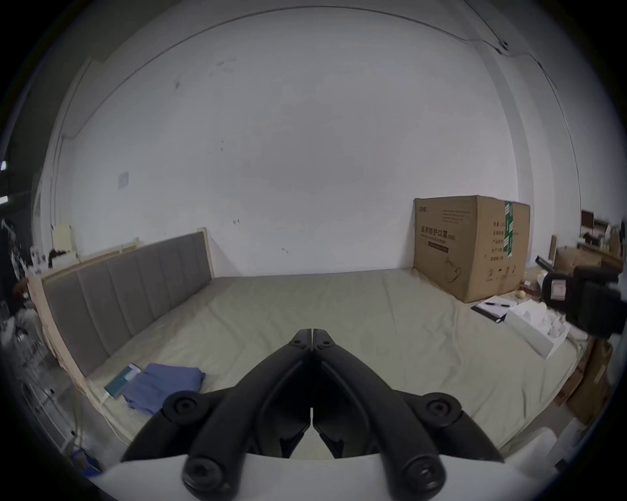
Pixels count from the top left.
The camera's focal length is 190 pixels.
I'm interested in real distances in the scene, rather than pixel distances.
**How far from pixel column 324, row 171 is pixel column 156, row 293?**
47.2 inches

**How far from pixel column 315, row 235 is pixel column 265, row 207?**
15.2 inches

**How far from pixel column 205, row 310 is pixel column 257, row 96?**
57.1 inches

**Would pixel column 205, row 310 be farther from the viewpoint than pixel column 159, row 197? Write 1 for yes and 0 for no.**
0

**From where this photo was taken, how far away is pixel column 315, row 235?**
48.1 inches

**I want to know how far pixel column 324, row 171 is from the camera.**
44.5 inches

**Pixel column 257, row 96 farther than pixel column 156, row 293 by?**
12.6 inches

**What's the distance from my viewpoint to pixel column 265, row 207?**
46.8 inches

